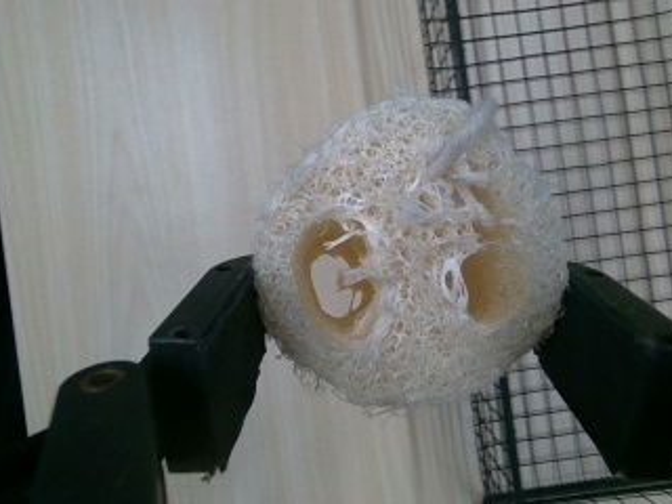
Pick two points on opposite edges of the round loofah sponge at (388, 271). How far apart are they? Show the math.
Physical size ≈ 5.8 cm
Edges: (280, 345), (536, 172)
Size in pixels = √((536 - 280)² + (345 - 172)²) = 309 px
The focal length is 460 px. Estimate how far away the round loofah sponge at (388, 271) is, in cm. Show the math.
Depth = focal length × physical size / size in pixels = 460 × 5.8 / 309 = 8.6 cm
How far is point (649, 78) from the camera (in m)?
0.252
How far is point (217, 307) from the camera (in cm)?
7.6
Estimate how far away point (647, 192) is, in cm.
25.1
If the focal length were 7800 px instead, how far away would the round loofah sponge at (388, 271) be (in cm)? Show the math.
Depth = focal length × physical size / size in pixels = 7800 × 5.8 / 309 = 146.4 cm
